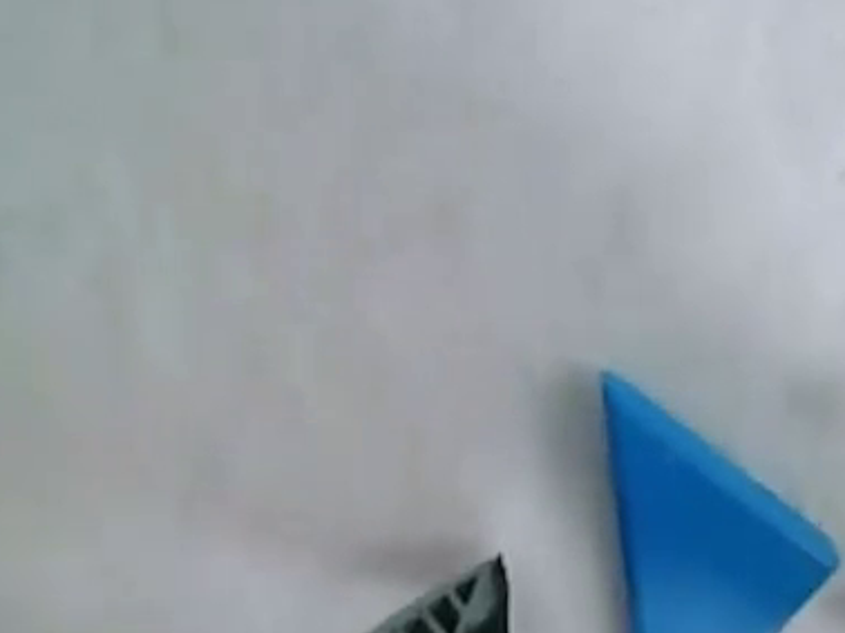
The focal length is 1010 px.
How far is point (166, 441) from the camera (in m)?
0.11
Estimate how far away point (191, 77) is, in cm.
9.9
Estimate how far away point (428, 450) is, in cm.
11.3
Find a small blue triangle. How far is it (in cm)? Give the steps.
Location: (716, 553)
Edges: (621, 565), (830, 540)
Size in the image = √((830 − 621)² + (565 − 540)²) = 210 px
Real size ≈ 2.3 cm
Distance = focal length × real size ÷ size in the image = 1010 × 2.3 ÷ 210 = 11.1 cm
